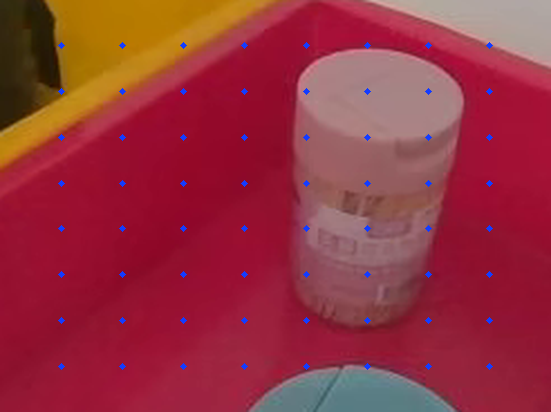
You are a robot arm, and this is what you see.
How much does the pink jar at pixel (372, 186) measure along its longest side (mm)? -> About 89 mm.
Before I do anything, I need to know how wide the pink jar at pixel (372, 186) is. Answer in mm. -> About 46 mm.
